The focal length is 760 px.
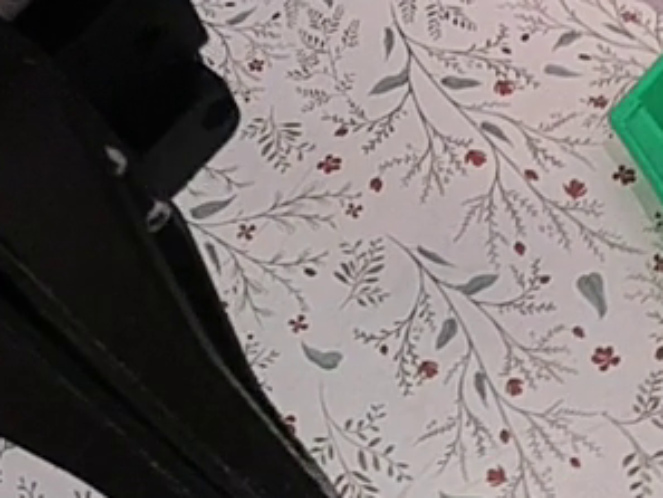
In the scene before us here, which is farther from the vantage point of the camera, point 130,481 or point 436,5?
point 436,5

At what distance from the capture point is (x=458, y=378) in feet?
1.472

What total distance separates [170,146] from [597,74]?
1.654 feet

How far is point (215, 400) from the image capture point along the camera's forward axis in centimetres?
8.9

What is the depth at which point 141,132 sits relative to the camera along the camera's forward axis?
0.454 feet

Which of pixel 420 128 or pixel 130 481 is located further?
pixel 420 128

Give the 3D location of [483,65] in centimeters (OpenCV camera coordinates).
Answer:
(12.2, -14.4, 58.7)

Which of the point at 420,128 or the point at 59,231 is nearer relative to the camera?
the point at 59,231

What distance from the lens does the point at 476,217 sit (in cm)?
51.0

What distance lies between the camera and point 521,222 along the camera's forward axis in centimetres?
50.4

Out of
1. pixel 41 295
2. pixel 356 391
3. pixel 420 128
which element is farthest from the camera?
pixel 420 128

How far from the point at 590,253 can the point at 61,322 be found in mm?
446

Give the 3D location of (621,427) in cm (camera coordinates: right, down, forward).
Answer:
(17.2, 10.1, 41.8)

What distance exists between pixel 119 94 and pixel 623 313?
398 millimetres

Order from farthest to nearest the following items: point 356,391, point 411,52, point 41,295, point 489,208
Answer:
point 411,52
point 489,208
point 356,391
point 41,295

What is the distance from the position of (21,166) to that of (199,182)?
0.475 metres

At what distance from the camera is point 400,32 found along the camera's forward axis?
0.619m

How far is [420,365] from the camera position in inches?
18.00

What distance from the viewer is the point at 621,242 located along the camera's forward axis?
1.593ft

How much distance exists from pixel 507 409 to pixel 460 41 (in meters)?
0.312

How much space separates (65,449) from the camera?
0.087 metres

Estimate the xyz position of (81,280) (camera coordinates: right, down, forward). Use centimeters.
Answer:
(-3.0, 0.4, 8.7)

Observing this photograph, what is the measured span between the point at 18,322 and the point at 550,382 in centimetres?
39.9
